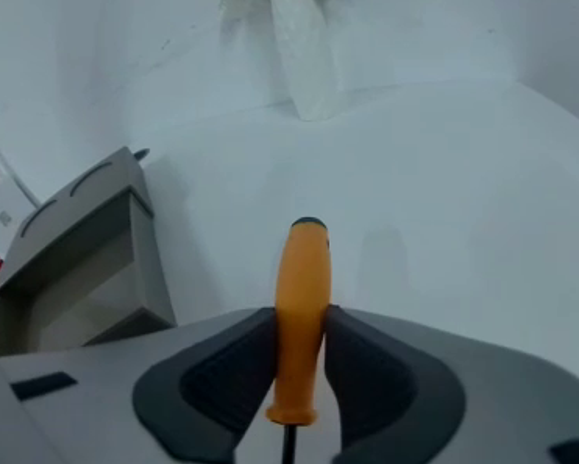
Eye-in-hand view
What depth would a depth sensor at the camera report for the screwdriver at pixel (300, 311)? 4.1 inches
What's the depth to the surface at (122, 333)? 5.0 inches
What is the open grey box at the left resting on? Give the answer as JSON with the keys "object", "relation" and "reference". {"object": "open grey box", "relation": "on", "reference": "white surface"}
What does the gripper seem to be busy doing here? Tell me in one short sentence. It seems to be holding a tool so it can pick it up or move it.
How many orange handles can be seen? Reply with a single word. One
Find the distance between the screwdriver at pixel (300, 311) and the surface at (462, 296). 4.1 inches
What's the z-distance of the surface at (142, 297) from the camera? 5.3 inches
